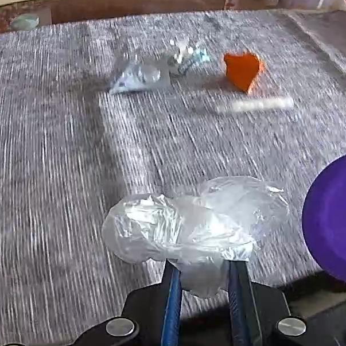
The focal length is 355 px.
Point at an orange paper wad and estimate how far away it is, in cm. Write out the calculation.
Location: (244, 72)
Edge pixels: (223, 58), (256, 78)
Size in the image = √((256 - 223)² + (78 - 58)²) = 39 px
True size ≈ 4.1 cm
Distance from the camera = focal length · true size / size in the image = 355 · 4.1 / 39 = 37.3 cm
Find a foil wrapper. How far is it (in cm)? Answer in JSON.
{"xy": [140, 77], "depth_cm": 34.0}
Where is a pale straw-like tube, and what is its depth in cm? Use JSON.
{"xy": [255, 104], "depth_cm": 36.0}
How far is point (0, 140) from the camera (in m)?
0.28
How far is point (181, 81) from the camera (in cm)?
37.1
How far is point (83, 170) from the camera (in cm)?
27.4
